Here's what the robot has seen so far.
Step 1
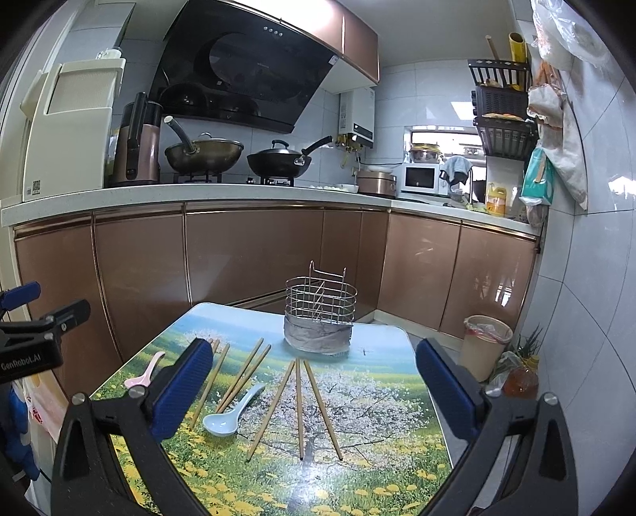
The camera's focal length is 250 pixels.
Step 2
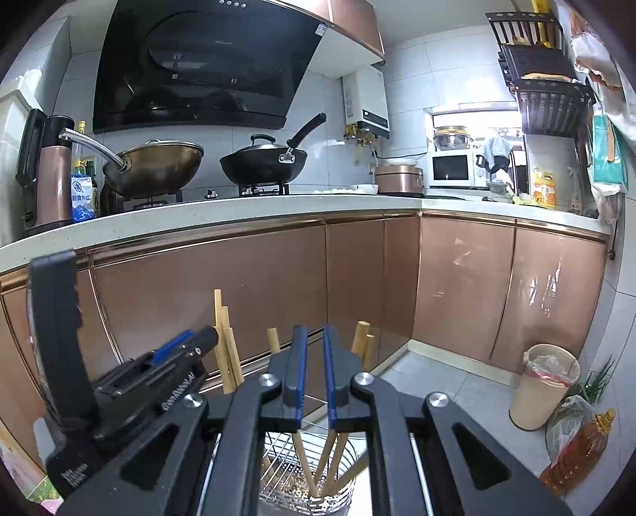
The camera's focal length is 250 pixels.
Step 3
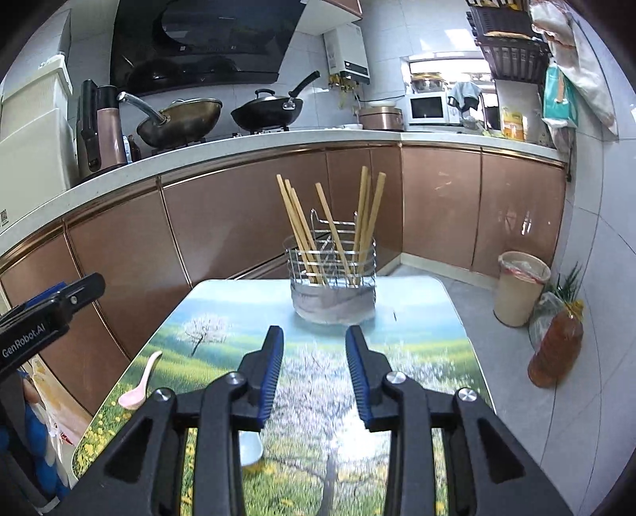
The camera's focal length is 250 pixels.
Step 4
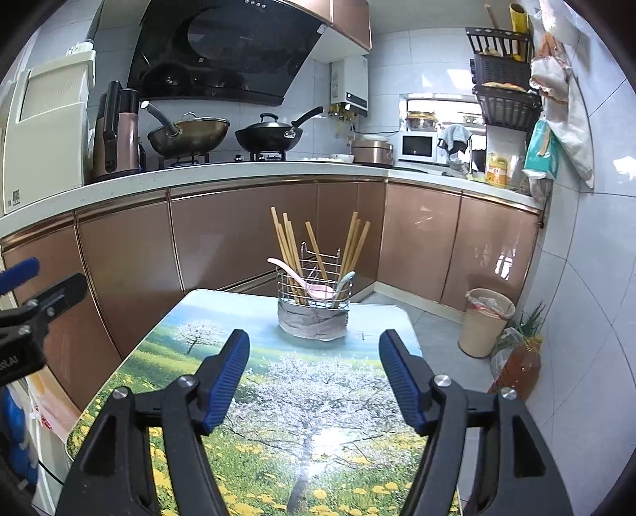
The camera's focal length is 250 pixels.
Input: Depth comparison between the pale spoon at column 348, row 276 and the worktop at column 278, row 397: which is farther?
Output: pale spoon
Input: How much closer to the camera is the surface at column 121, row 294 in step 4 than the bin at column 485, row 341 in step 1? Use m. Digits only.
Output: 0.39
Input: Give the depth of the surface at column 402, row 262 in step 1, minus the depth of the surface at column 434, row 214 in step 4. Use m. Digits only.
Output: 0.22
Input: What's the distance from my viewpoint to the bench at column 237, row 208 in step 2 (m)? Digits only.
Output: 0.47
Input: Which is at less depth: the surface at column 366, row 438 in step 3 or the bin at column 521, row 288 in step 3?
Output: surface at column 366, row 438 in step 3
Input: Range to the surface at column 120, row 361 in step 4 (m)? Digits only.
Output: 0.50
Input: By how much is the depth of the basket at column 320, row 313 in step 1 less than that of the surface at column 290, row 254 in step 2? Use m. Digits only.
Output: 0.09
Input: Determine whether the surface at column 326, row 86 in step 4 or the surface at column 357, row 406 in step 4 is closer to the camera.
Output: surface at column 357, row 406 in step 4
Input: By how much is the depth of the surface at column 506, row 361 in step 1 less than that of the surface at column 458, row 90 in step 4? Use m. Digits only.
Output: 0.42
